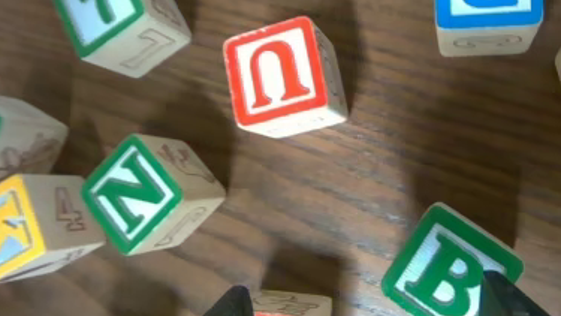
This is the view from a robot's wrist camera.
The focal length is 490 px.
**Question:** For my depth test, please say which of the spot at column 552, row 270 and the spot at column 232, row 297 is the farther object. Reply in plain English.
**Answer:** The spot at column 552, row 270, I'd say.

**Question:** Looking at this photo, what's the depth of the spot at column 123, row 285? Give it in centimeters. Reply in plain English.
**Answer:** Somewhere near 20.0 cm.

**Question:** For the log: distance between the spot at column 139, row 51 and the spot at column 123, row 285? Give it in centimeters. Reply in plain English.
**Answer:** It comes to 9.0 cm.

